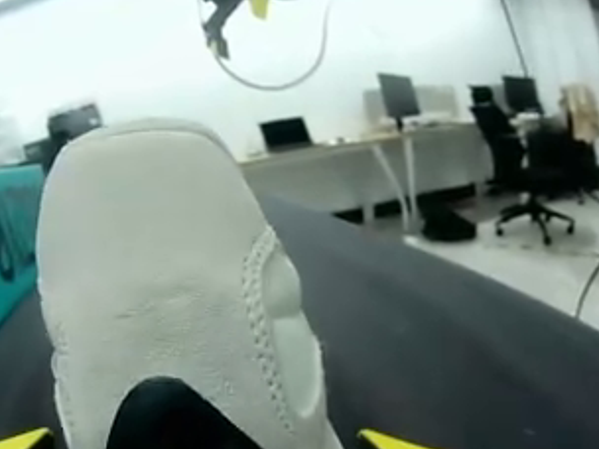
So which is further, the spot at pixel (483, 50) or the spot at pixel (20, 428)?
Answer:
The spot at pixel (483, 50)
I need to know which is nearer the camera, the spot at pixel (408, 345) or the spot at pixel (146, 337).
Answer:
The spot at pixel (146, 337)
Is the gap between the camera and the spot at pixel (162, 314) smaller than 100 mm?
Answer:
Yep
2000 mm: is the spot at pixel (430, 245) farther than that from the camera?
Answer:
Yep
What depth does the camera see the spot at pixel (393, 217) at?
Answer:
3566 mm
